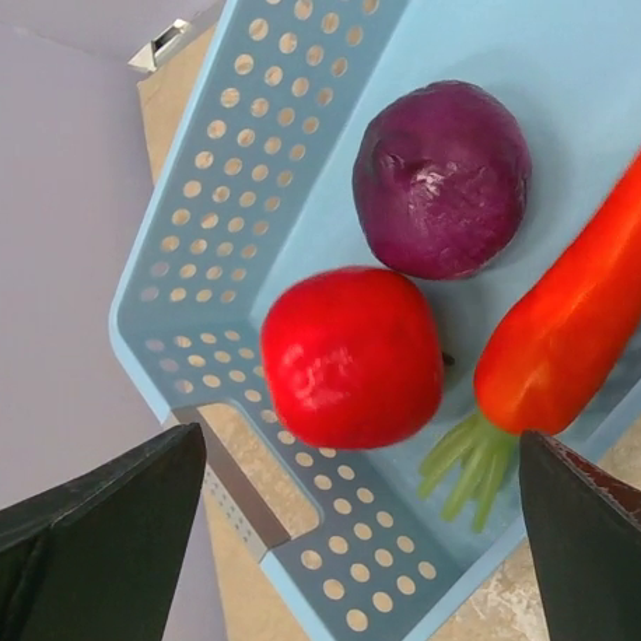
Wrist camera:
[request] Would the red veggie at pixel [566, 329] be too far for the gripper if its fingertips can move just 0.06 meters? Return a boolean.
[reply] True
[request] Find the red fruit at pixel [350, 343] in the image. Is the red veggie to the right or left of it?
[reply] right
